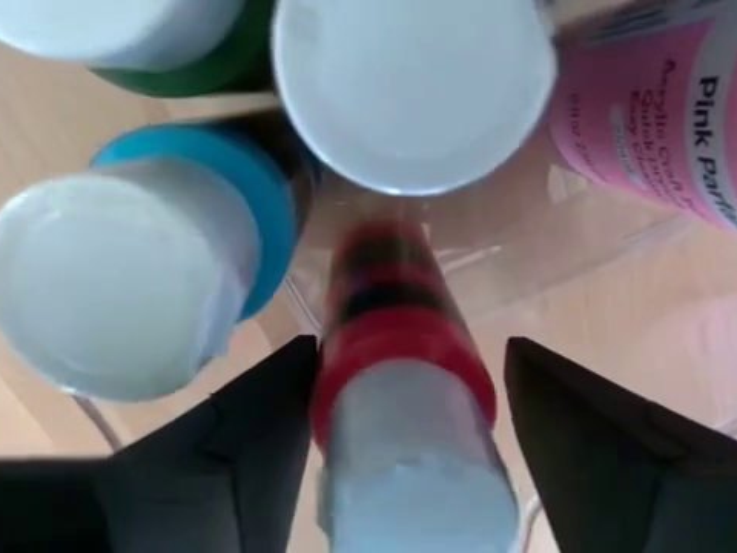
(1) What depth would a depth sensor at the camera report for the spot at pixel (135, 409)?
(A) 64.7 cm (B) 9.6 cm (C) 34.2 cm (D) 18.1 cm
Solution: (D) 18.1 cm
(2) How far off is the spot at pixel (31, 180) from whoever took this picture?
(A) 8.4 cm (B) 27.5 cm (C) 4.7 cm (D) 15.2 cm
Solution: (D) 15.2 cm
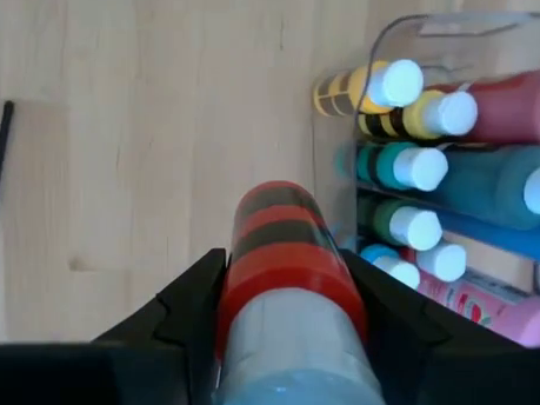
(3) What depth would a depth sensor at the camera report for the spot at pixel (265, 256)?
(A) 8.3 cm (B) 14.5 cm
Solution: (A) 8.3 cm
(4) How far off is the spot at pixel (347, 155) from whoever took this picture?
(A) 152.6 cm (B) 34.7 cm (C) 72.7 cm (D) 320.3 cm
Solution: (B) 34.7 cm
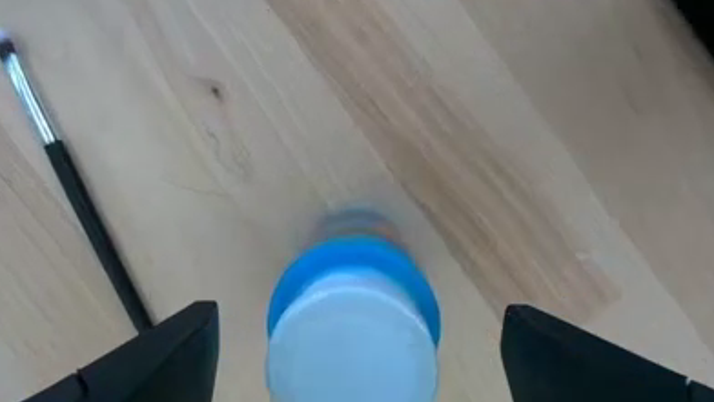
(5) What depth would a depth sensor at the camera report for the spot at pixel (665, 99)?
(A) 10.8 cm (B) 18.7 cm (C) 55.8 cm (D) 32.3 cm
Solution: (B) 18.7 cm
(6) How far off is the spot at pixel (272, 144) from whoever took this picture?
(A) 9.0 cm (B) 18.6 cm
Solution: (B) 18.6 cm
